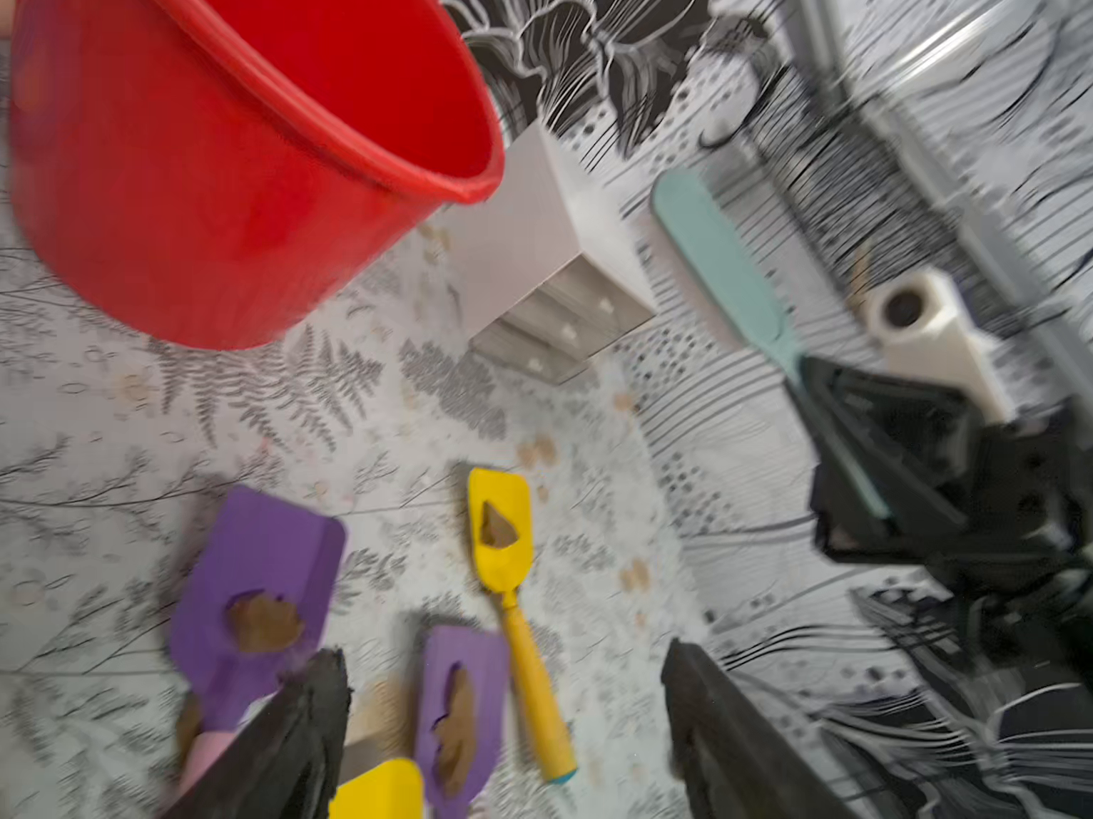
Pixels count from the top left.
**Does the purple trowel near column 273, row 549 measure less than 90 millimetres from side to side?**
yes

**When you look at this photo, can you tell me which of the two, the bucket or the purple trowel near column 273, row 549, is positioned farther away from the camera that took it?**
the purple trowel

